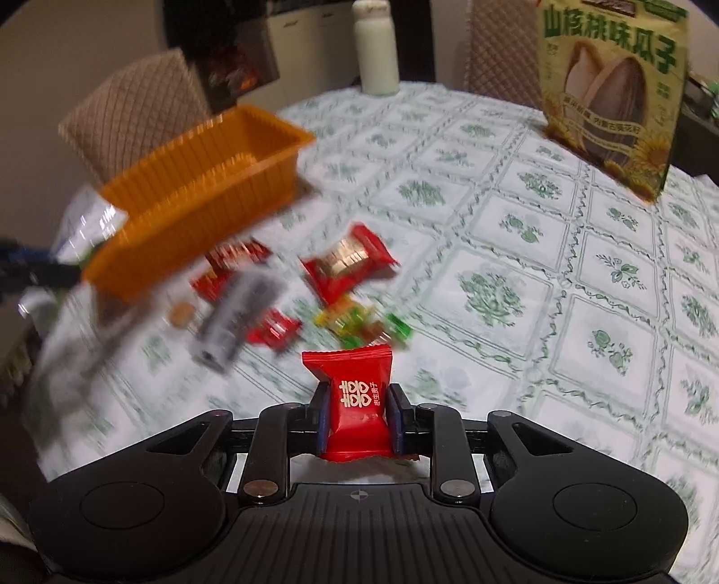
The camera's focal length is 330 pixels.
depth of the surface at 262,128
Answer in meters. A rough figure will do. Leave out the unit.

0.35

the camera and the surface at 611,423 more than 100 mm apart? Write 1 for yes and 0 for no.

1

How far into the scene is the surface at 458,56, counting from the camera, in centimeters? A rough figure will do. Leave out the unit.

103

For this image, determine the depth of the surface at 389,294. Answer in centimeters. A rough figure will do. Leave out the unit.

24

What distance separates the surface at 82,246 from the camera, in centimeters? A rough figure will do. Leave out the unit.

17

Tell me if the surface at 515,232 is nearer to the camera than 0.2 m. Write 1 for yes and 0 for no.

0

